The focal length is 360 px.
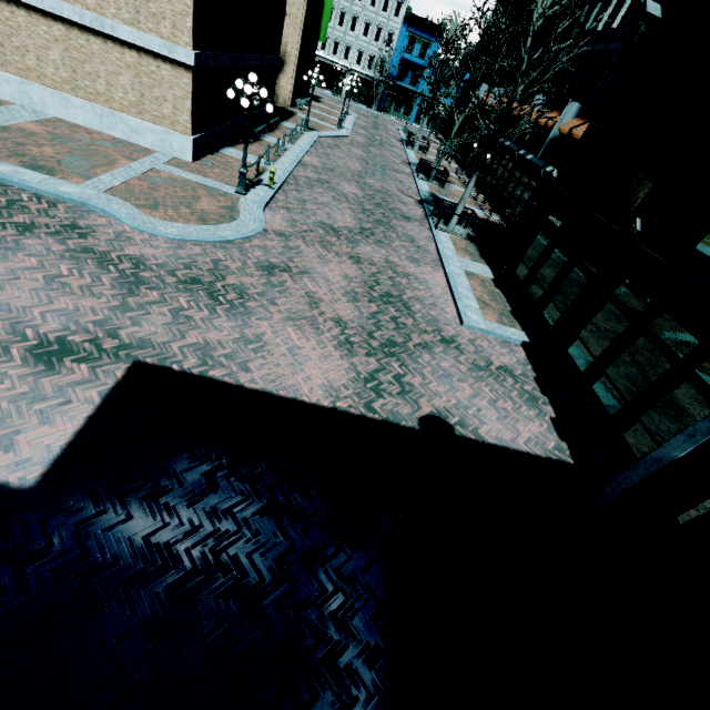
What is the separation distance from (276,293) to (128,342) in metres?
3.76

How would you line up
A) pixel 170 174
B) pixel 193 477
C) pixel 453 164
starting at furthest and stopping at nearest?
1. pixel 453 164
2. pixel 170 174
3. pixel 193 477

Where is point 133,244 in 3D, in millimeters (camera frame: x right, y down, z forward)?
(-5650, -2818, 9062)

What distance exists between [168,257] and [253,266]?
2.14m

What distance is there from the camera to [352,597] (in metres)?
4.69

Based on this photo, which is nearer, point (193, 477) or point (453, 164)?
point (193, 477)

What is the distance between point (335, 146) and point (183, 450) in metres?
25.6

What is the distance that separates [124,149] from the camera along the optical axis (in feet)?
43.1

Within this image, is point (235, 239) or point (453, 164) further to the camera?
point (453, 164)

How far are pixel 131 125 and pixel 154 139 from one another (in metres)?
0.86

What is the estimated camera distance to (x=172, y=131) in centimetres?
1354

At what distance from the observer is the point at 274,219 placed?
1288 centimetres

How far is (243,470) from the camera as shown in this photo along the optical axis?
5.52 metres

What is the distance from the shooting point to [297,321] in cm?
878

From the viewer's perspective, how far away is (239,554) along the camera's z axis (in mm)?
4664

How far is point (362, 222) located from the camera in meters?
15.4

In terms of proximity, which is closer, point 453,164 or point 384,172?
point 384,172

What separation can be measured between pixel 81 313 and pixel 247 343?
10.3ft

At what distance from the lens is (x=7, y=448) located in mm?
4750

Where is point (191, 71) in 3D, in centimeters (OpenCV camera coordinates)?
(-574, -994, 1245)

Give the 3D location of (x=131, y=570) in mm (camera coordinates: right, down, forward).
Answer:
(-2644, 2552, 4199)

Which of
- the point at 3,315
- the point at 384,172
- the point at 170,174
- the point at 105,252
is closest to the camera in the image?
the point at 3,315

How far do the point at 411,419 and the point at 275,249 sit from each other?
7060 mm
